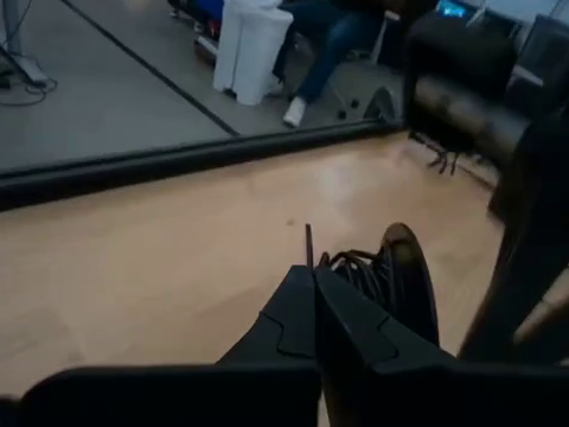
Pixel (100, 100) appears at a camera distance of 82.5 inches.
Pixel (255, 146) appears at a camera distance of 15.1 inches.
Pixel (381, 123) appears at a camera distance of 21.6 inches.
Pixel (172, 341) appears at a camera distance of 8.1 inches.
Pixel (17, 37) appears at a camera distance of 85.7 inches.
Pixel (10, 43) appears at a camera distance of 85.5 inches.
